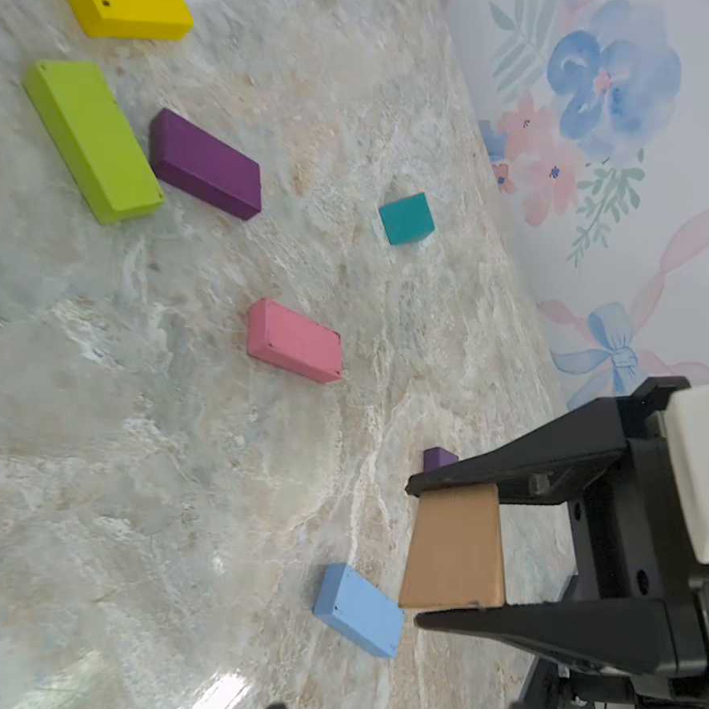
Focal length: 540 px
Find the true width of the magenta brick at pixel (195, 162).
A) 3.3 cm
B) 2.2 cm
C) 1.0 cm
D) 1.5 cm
A)
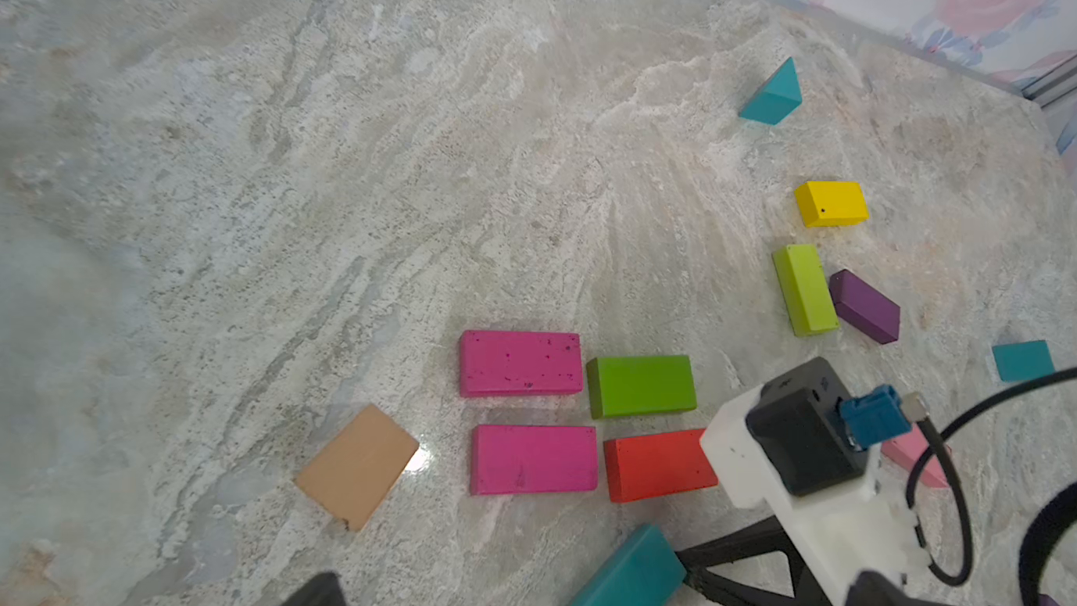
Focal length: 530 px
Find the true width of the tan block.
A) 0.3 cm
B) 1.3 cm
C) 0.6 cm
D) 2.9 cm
D)
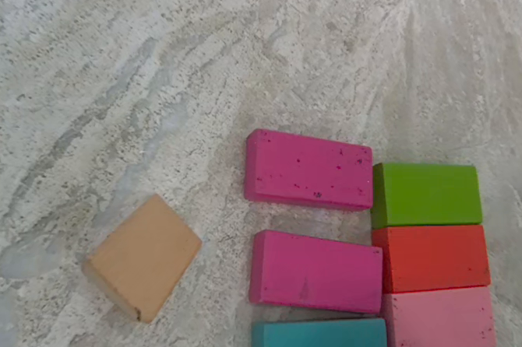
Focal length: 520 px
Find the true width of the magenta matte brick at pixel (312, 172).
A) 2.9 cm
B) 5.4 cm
A)
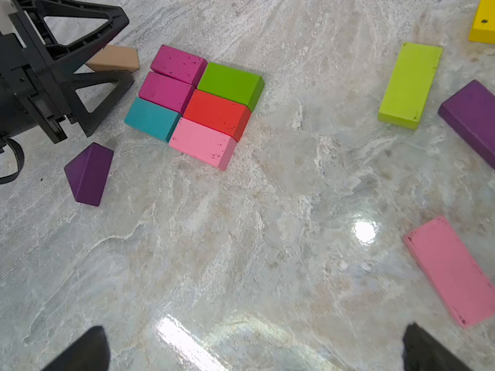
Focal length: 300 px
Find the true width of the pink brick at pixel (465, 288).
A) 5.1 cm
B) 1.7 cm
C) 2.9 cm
C)
